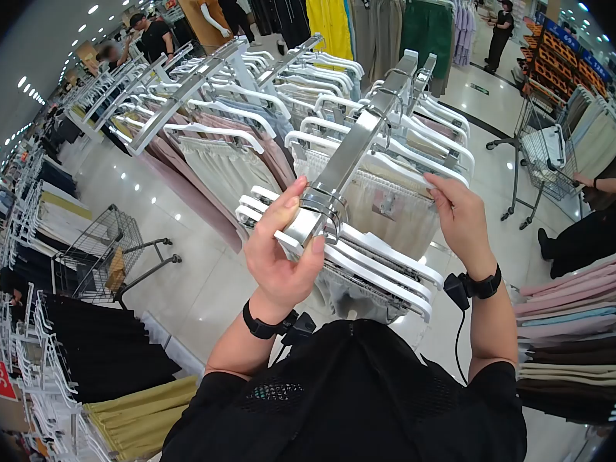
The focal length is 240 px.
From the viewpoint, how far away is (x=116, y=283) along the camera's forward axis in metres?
1.30

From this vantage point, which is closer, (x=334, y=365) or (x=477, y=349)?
(x=334, y=365)

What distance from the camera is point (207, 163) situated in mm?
637

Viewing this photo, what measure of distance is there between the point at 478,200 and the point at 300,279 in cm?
28.1

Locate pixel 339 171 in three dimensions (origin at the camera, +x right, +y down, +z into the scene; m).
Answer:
(0.033, -0.063, 0.244)

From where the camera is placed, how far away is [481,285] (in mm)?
289

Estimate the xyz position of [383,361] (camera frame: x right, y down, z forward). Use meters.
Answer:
(0.109, 0.185, 0.288)

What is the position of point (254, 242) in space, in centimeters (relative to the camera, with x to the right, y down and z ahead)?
(-5.2, 1.1, 22.4)

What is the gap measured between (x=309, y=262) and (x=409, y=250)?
39.9cm

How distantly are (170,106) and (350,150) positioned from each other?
399mm

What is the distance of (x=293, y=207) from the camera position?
0.744 feet

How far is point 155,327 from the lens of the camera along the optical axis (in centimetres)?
156.7

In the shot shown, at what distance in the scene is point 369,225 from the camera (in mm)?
553

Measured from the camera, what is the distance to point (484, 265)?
27.7cm

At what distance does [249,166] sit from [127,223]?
146.4 cm

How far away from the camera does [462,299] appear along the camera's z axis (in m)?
0.32

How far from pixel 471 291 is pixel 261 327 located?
12.99 inches

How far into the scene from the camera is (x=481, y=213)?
28.2 centimetres

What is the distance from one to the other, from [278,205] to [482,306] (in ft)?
1.19
